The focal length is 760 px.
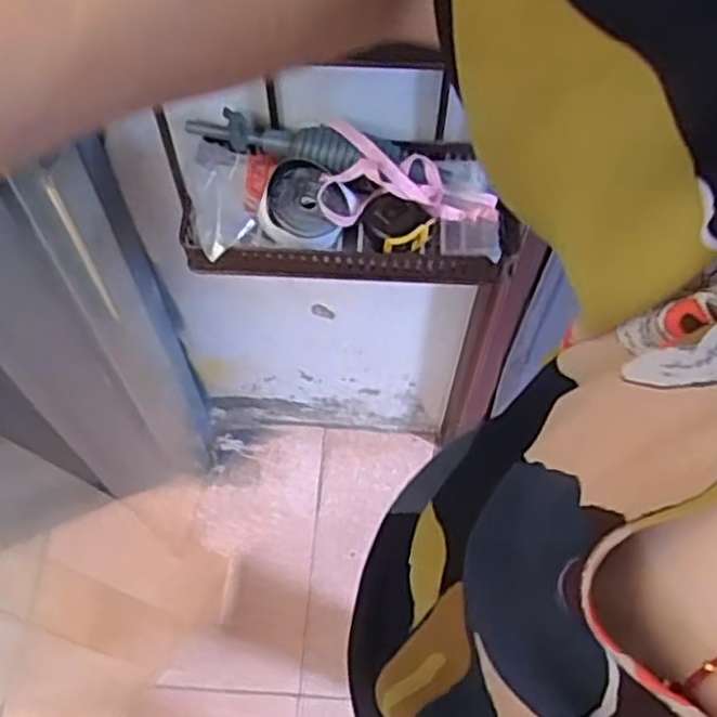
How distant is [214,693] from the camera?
1303 mm

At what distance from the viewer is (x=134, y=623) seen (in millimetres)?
1321

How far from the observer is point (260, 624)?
137.3cm

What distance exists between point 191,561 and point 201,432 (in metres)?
0.24

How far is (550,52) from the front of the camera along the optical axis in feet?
0.78

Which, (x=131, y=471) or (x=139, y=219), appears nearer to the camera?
(x=139, y=219)

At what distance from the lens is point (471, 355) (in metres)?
1.28

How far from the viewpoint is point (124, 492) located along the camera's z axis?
1.34m

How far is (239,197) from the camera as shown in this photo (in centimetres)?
78.8

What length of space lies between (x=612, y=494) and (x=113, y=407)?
107.9 cm

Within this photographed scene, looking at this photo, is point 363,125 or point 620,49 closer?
point 620,49

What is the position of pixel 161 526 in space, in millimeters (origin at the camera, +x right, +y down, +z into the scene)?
(-361, 309, 1393)

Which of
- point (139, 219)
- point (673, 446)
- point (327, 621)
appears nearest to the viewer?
point (673, 446)

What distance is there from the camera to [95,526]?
1.35m

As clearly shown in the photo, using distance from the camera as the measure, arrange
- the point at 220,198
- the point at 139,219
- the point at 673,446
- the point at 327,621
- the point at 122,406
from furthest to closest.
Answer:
1. the point at 327,621
2. the point at 122,406
3. the point at 139,219
4. the point at 220,198
5. the point at 673,446

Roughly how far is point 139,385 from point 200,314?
0.536 feet

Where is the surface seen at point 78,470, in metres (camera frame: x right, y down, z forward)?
(-0.362, 0.145, 0.981)

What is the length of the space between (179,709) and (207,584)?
0.694 feet

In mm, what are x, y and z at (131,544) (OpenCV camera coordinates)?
(-408, 334, 1365)

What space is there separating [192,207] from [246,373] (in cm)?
59.7

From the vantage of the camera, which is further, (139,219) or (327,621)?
(327,621)

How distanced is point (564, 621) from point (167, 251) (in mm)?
888

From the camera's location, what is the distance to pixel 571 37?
0.23m
